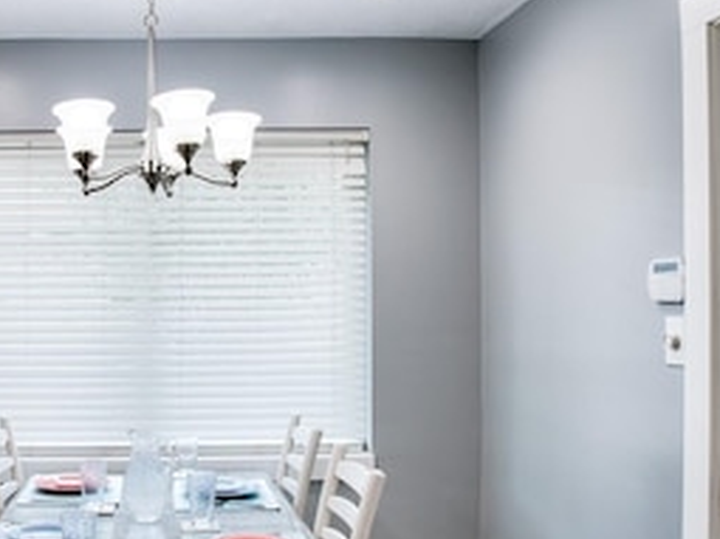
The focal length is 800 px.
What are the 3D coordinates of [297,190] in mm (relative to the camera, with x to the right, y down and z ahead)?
(-282, -331, 3453)

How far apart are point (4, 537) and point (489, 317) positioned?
2.14 m

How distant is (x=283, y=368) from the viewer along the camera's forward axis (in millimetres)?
3412

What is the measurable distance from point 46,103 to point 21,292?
791 mm

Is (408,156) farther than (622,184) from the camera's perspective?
Yes

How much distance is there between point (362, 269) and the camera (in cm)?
351

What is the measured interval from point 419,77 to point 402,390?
4.27 ft

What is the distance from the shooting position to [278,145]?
344 centimetres

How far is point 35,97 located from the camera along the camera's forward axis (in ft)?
10.2

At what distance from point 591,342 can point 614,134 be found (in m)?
0.64

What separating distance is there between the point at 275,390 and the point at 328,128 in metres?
1.12

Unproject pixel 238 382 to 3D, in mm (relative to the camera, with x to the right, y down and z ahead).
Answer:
(-520, 479, 3355)

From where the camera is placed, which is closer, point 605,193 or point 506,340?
point 605,193

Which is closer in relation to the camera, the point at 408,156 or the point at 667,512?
the point at 667,512

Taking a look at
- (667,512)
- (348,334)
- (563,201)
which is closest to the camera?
(667,512)

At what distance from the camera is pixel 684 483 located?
2.30 metres

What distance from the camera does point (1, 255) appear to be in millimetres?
3114

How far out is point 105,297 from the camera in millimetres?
3216

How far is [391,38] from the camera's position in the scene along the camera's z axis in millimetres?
3499

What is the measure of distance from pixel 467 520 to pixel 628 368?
123 centimetres

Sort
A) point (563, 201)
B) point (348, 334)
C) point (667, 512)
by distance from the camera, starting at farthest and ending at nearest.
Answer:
point (348, 334) → point (563, 201) → point (667, 512)

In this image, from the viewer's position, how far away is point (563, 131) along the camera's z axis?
116 inches

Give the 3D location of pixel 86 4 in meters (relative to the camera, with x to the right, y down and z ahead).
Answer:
(-0.99, -0.97, 2.81)
